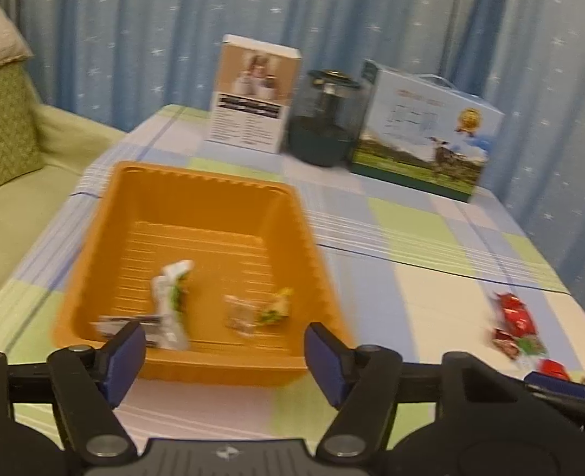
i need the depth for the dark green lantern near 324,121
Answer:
0.706 meters
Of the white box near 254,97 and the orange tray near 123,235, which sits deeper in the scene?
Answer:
the white box
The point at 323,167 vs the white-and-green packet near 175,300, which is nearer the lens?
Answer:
the white-and-green packet near 175,300
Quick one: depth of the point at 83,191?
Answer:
0.467 meters
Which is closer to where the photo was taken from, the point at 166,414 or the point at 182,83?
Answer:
the point at 166,414
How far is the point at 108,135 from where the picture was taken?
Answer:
1.059 meters
